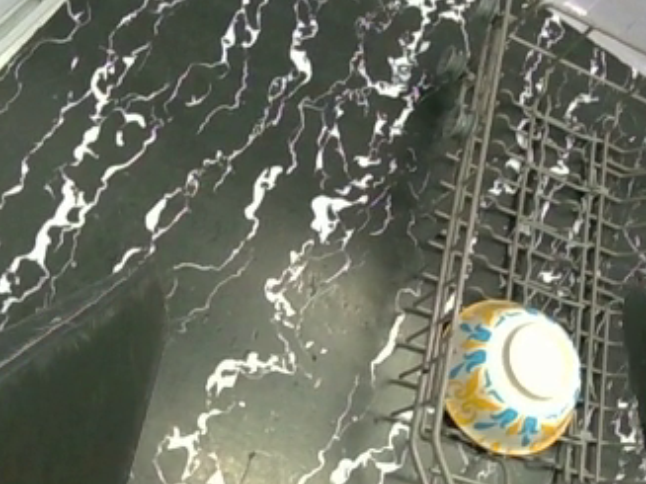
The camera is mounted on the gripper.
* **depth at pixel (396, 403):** 58 cm.
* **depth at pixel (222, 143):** 61 cm.
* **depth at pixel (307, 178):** 62 cm.
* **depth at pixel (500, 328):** 57 cm.
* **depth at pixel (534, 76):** 74 cm.
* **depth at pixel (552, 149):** 72 cm.
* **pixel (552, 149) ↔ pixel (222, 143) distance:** 32 cm.
